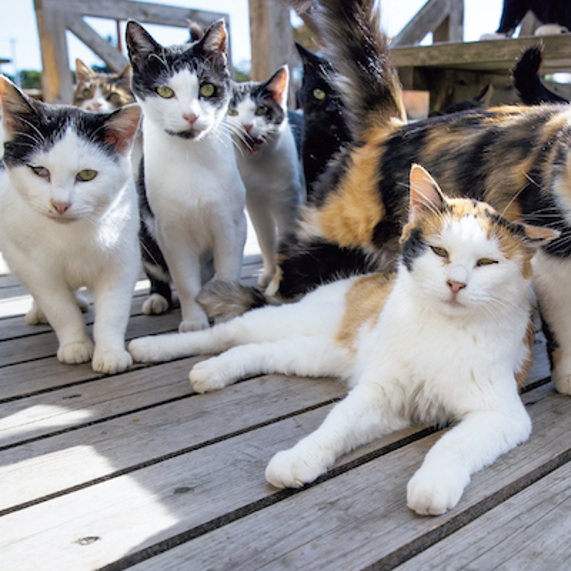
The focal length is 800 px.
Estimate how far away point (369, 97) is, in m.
1.021
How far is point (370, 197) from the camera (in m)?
0.964
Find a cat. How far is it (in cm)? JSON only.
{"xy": [398, 346], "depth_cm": 76.0}
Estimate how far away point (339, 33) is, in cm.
97.7
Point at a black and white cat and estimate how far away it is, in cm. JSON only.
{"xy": [186, 169], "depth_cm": 100.9}
